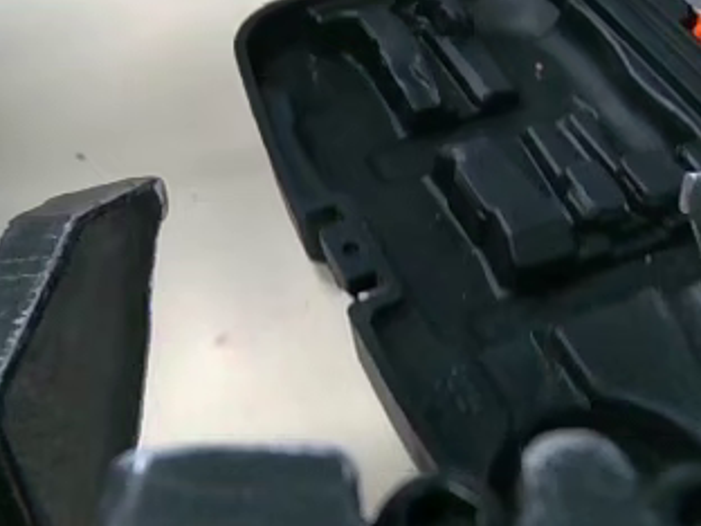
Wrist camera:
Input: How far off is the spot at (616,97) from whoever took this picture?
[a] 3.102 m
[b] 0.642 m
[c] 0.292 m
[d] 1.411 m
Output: c
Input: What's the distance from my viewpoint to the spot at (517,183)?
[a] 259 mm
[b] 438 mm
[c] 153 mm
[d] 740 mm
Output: a
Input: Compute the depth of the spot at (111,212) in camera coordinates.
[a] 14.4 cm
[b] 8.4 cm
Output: b
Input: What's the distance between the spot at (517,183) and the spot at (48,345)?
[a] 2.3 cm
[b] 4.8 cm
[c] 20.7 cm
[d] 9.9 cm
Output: c
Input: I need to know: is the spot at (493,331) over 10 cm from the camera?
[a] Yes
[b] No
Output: a
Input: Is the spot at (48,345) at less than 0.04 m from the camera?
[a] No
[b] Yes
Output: a
